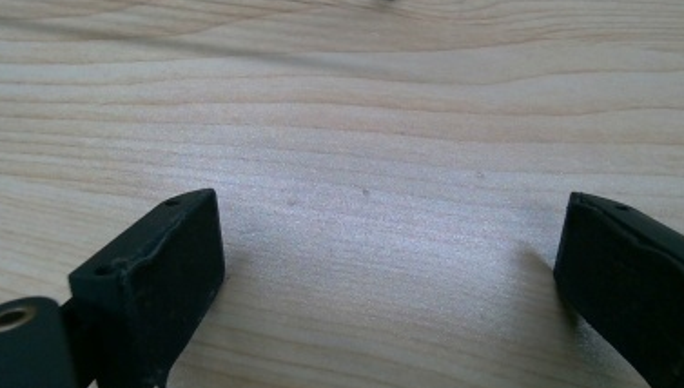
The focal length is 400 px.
<question>What's the distance to the spot at pixel <265, 231> from the camera position (inches)? Roughly is fine. Tell me briefly.</question>
<answer>Close to 4in.</answer>
<question>Next: the spot at pixel <35, 58> or the spot at pixel <77, 193>, which is closer to the camera? Tell me briefly.</question>
<answer>That's the spot at pixel <77, 193>.</answer>
<question>Between the spot at pixel <536, 0> and the spot at pixel <265, 231>, how far is it (inches)? Roughly is fine. Tell me briefly.</question>
<answer>approx 5in</answer>
<question>Do you think the spot at pixel <536, 0> or the spot at pixel <309, 318> is closer to the camera? Tell me briefly.</question>
<answer>It's the spot at pixel <309, 318>.</answer>
<question>Give me the direct distance from the spot at pixel <77, 193> to the spot at pixel <2, 283>. I need it in inches. Roughly is fine. Tell me briefly.</question>
<answer>Estimated: 1in.</answer>
<question>Is the spot at pixel <2, 283> at less than 3in from the camera?</question>
<answer>No</answer>
